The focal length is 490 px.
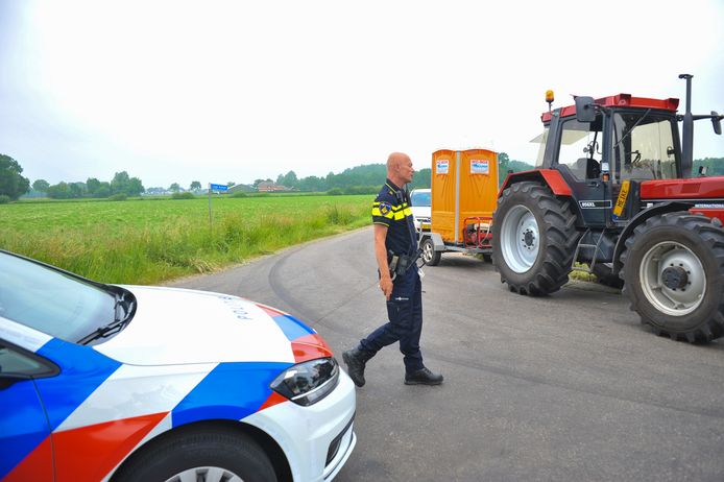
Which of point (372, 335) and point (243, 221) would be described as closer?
point (372, 335)

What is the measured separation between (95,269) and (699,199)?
8.89m

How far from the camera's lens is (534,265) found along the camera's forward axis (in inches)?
276

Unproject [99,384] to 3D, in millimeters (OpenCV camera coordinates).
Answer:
(-988, 540, 1834)

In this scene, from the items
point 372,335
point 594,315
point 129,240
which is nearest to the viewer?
point 372,335

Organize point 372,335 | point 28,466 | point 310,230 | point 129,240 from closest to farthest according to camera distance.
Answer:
point 28,466, point 372,335, point 129,240, point 310,230

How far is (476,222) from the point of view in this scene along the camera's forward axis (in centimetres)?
1020

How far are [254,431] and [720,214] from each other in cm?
524

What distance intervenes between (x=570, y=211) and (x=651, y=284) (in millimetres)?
1890

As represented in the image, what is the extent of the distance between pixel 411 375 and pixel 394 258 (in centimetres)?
99

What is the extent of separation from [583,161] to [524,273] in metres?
1.81

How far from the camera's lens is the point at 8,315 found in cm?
209

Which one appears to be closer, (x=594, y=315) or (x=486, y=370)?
(x=486, y=370)

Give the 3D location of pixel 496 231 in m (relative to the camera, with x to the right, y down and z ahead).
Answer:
(2.20, -0.16, 7.99)

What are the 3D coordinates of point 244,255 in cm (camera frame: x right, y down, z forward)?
(-301, 36, 1249)

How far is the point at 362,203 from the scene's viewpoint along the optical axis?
37.8 m

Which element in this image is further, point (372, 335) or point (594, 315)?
point (594, 315)

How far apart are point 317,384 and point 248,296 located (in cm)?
539

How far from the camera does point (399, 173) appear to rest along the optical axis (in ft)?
12.6

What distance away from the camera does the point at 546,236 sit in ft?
22.3

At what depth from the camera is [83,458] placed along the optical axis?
173 centimetres

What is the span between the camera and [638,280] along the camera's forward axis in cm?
531

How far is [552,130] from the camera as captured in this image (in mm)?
7375
